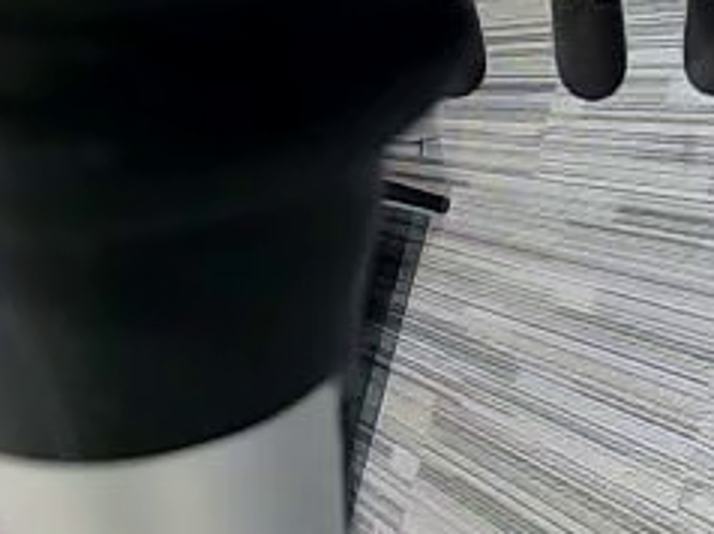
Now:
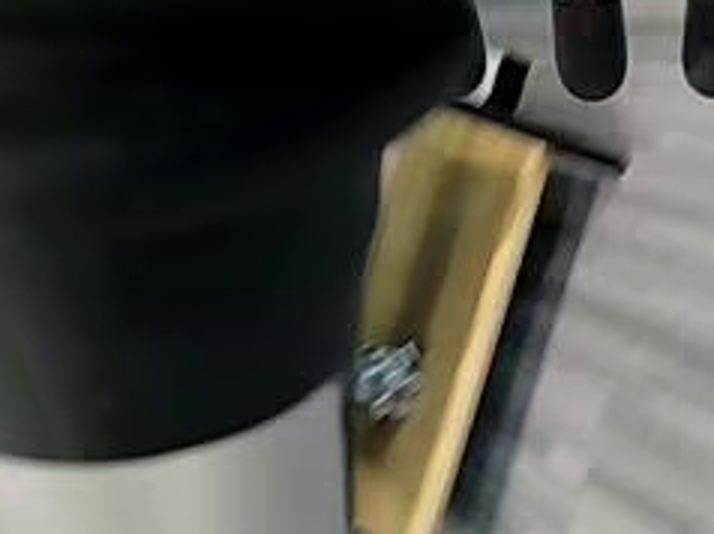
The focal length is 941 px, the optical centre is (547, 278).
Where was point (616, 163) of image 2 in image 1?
[440, 203]
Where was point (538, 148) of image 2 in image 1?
hidden
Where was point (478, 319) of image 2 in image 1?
hidden
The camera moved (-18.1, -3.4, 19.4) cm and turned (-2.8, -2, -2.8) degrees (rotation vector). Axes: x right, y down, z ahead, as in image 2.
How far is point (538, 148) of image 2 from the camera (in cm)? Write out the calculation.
Match in image 1: hidden, so can't triangulate
Estimated depth ≈ 107.7 cm
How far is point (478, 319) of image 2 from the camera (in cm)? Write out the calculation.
Match in image 1: hidden, so can't triangulate
Estimated depth ≈ 108.7 cm
